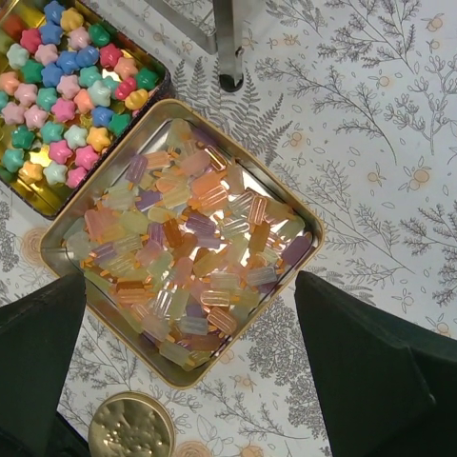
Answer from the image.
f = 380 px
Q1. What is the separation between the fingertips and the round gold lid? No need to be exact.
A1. About 27cm straight-line.

